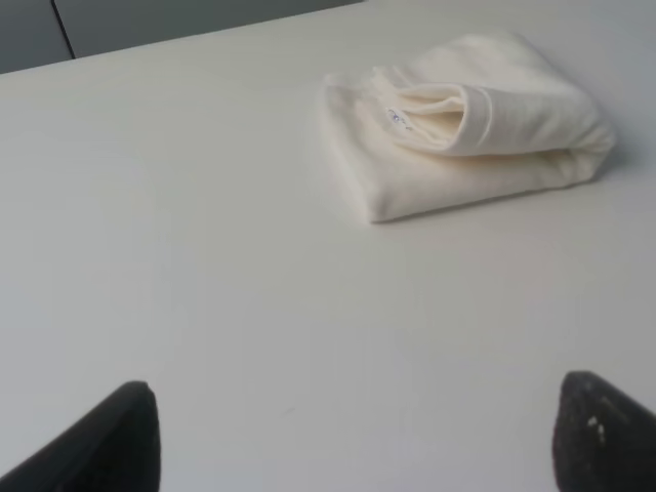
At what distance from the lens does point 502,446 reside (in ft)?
1.23

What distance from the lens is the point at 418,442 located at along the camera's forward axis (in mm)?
378

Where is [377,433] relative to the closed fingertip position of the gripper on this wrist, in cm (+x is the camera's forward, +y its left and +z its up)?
(25.9, -2.3, -8.2)

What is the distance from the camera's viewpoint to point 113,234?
48.6 centimetres

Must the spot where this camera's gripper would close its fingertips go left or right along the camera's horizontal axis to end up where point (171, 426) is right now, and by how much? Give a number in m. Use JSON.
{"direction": "left", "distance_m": 0.104}

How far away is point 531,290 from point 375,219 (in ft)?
0.42

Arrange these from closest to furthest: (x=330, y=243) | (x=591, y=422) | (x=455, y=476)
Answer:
(x=591, y=422), (x=455, y=476), (x=330, y=243)

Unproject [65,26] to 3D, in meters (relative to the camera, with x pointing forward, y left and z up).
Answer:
(0.734, 0.314, 0.261)

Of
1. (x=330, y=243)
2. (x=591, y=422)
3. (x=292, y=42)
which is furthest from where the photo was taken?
(x=292, y=42)

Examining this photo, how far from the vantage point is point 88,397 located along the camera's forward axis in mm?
400

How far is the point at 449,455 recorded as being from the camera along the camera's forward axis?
373 mm

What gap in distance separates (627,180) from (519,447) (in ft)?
0.87

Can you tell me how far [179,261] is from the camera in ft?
1.54

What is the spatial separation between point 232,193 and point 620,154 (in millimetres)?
336

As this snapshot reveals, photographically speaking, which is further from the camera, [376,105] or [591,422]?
[376,105]

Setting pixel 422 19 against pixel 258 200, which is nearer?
pixel 258 200

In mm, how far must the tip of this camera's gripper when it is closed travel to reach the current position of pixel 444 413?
284

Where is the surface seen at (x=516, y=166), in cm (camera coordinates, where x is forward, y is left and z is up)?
(49.5, -14.4, 6.6)

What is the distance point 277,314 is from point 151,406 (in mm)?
322

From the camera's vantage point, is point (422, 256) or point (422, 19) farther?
point (422, 19)

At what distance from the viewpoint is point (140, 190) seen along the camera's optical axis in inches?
20.28

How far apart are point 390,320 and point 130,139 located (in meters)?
0.29

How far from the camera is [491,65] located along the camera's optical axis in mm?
553

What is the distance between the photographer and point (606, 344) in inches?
16.55

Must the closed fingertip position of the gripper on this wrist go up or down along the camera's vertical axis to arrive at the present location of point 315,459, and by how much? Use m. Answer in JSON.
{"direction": "down", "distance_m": 0.095}

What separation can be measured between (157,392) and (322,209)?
0.19 metres

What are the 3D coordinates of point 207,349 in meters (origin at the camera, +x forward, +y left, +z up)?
(0.421, 0.085, -0.067)
